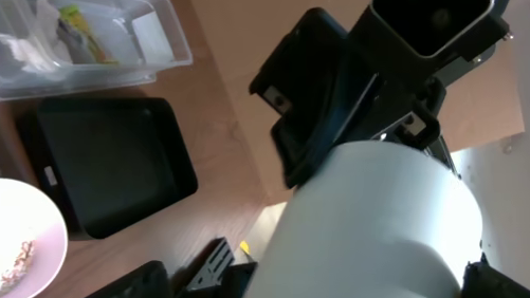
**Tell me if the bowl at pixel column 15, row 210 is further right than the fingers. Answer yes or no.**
No

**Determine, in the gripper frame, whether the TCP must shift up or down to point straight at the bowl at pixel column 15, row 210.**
down

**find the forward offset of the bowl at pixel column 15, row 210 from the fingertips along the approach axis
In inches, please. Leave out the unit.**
8.7

